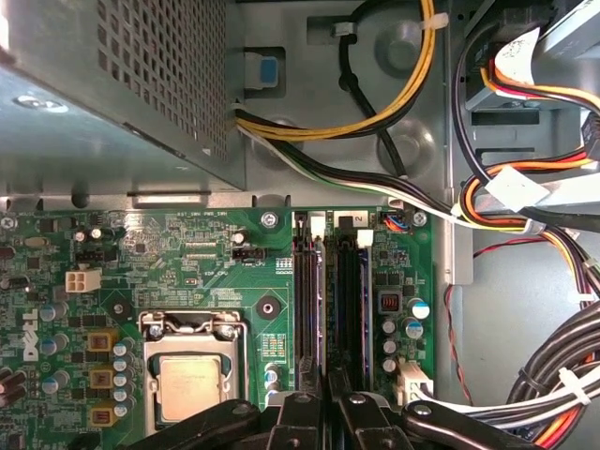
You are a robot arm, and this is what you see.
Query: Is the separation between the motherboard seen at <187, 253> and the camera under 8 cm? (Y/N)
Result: N
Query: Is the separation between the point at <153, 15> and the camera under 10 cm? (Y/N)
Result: Y
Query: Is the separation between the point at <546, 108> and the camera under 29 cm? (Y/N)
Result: Y
